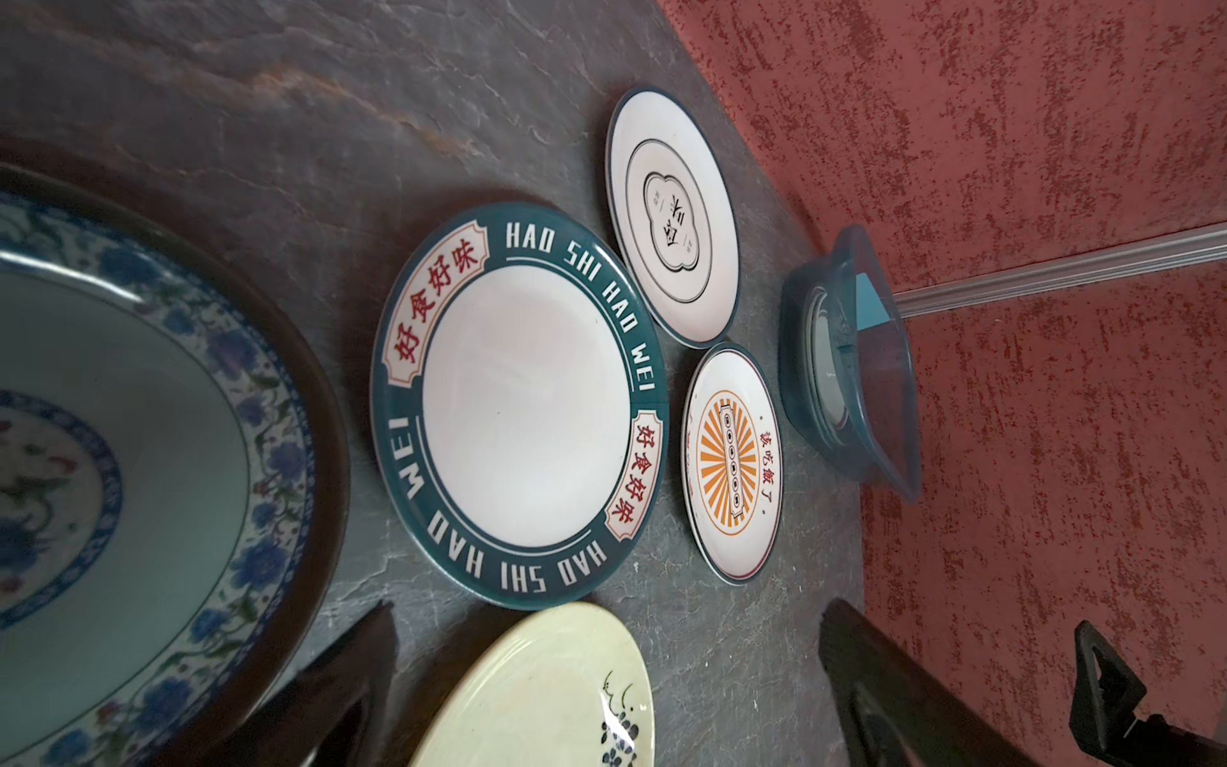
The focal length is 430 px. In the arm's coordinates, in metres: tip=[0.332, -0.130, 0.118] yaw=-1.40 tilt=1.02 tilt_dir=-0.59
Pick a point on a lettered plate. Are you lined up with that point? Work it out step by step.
Lettered plate: at (521, 392)
Spot straight below the gripper: (389, 563)
Gap right in the image ≈ 0.053 m
Gap up in the image ≈ 0.068 m
Image right, in the arm's axes = (cos(yaw), sin(yaw)) = (cos(-1.40), sin(-1.40)) = (0.170, -0.985)
Image up, in the arm's axes = (-sin(yaw), cos(yaw)) = (0.985, 0.170)
Move = gap right × image right + gap up × image up = 0.053 × (0.170, -0.985) + 0.068 × (0.985, 0.170) = (0.076, -0.041) m
New position = tip + move = (0.332, -0.130) + (0.076, -0.041) = (0.408, -0.171) m
Distance to move = √(0.076² + (-0.041)²) = 0.086 m
Lined up (within 0.02 m)? 0.086 ≥ 0.02, so no
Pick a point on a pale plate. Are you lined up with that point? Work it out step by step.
Pale plate: at (671, 206)
Spot straight below the gripper: (389, 563)
Gap right in the image ≈ 0.188 m
Gap up in the image ≈ 0.222 m
Image right, in the arm's axes = (cos(yaw), sin(yaw)) = (cos(-1.40), sin(-1.40)) = (0.170, -0.985)
Image up, in the arm's axes = (-sin(yaw), cos(yaw)) = (0.985, 0.170)
Move = gap right × image right + gap up × image up = 0.188 × (0.170, -0.985) + 0.222 × (0.985, 0.170) = (0.251, -0.147) m
New position = tip + move = (0.332, -0.130) + (0.251, -0.147) = (0.583, -0.277) m
Distance to move = √(0.251² + (-0.147)²) = 0.291 m
Lined up (within 0.02 m)? 0.291 ≥ 0.02, so no
